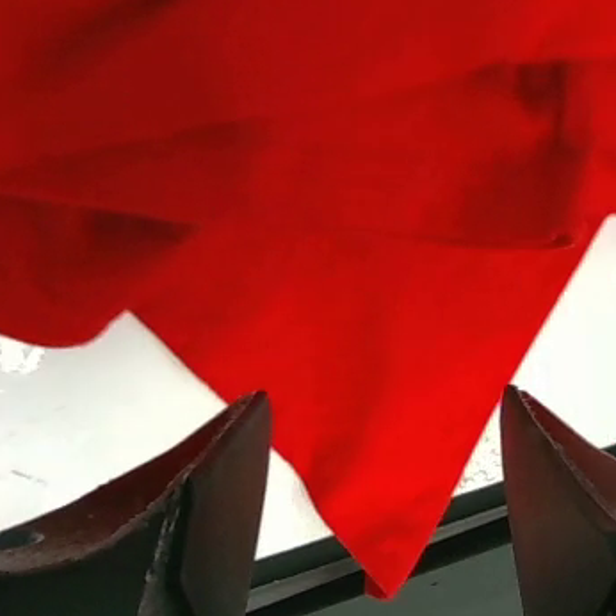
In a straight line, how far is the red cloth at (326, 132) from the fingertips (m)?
0.069
